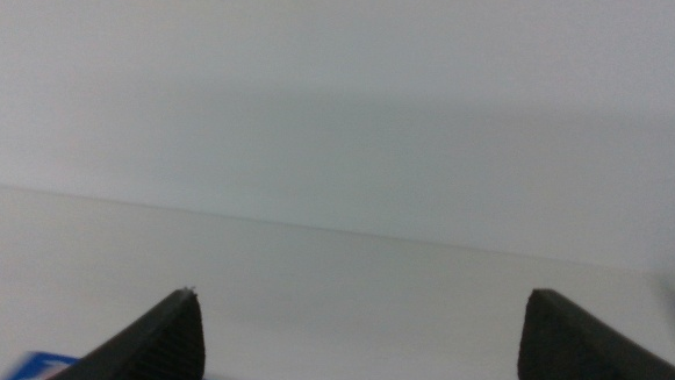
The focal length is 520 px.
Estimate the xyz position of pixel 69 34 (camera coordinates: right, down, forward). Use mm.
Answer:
(-311, -180, 606)

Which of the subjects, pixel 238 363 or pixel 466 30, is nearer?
pixel 238 363

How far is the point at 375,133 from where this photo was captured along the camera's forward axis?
23.12 inches

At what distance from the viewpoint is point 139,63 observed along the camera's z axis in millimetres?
605

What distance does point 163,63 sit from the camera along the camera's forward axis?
600 mm

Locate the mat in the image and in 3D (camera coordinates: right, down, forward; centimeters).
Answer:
[56,377], at (-4.3, 2.8, 7.9)

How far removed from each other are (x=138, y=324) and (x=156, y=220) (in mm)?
601

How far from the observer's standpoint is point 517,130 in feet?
1.83

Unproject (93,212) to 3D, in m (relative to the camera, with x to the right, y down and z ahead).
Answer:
(-0.317, 0.029, 0.678)

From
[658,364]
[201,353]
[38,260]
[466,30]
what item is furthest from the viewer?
[38,260]

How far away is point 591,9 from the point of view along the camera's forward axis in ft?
1.64

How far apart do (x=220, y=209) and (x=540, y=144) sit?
15.37 inches

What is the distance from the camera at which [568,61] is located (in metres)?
0.52

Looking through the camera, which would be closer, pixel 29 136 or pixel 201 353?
pixel 201 353

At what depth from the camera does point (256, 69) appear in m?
0.58

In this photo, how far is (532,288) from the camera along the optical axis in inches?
22.10

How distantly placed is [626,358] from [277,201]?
57.9 cm

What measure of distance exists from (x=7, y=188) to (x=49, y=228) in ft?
0.48
